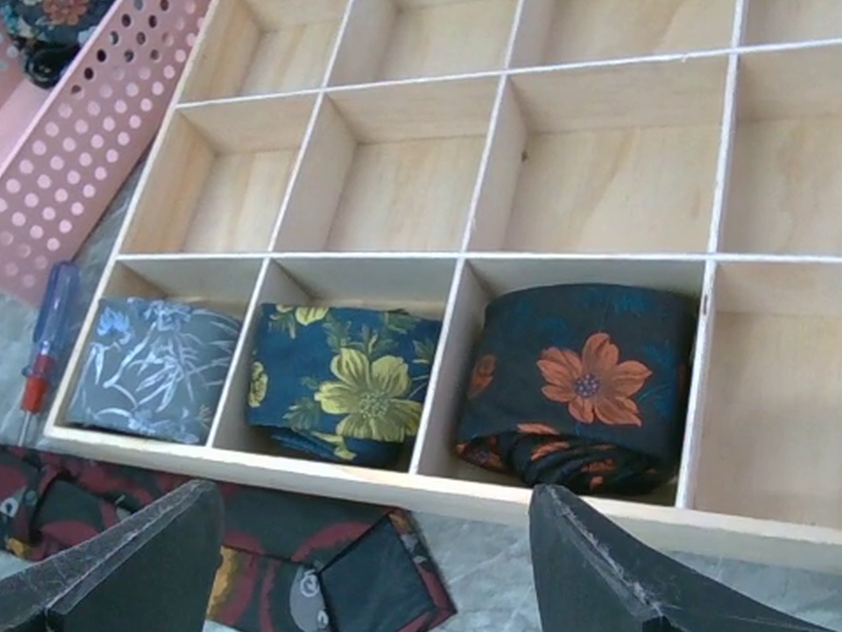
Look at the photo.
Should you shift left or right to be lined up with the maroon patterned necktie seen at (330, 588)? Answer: left
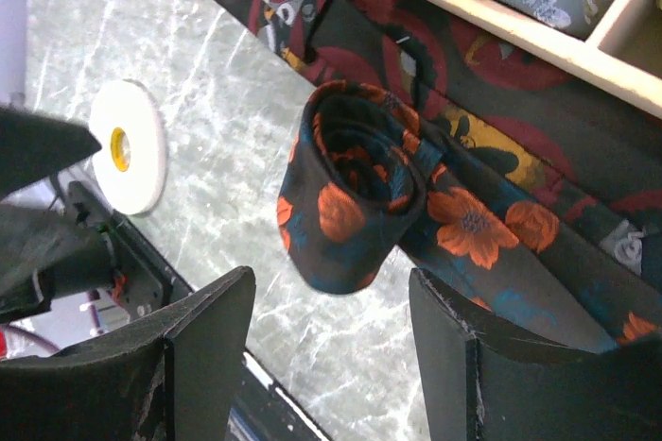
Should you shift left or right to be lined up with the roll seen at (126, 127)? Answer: left
